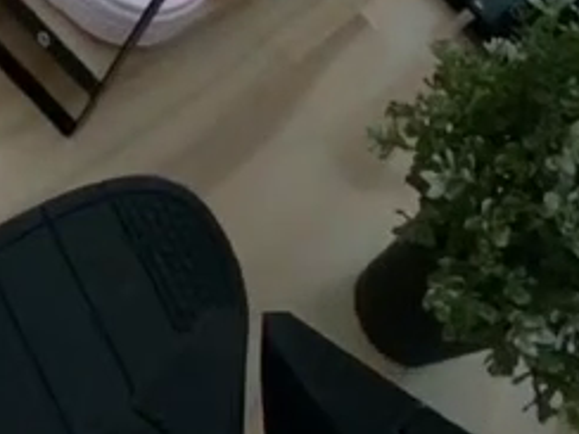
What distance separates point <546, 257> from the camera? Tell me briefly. About 0.311 m from the camera.
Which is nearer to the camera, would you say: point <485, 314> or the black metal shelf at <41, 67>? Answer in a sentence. Point <485, 314> is closer to the camera.
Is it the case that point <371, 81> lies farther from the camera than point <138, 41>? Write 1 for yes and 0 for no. 1
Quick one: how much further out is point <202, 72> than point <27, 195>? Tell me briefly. Roughly 0.113 m farther from the camera.
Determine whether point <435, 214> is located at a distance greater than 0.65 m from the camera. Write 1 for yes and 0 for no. 0
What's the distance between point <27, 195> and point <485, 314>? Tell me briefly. Roughly 0.211 m in a straight line.
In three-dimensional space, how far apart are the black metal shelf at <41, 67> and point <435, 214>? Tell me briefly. Roughly 0.200 m in a straight line.
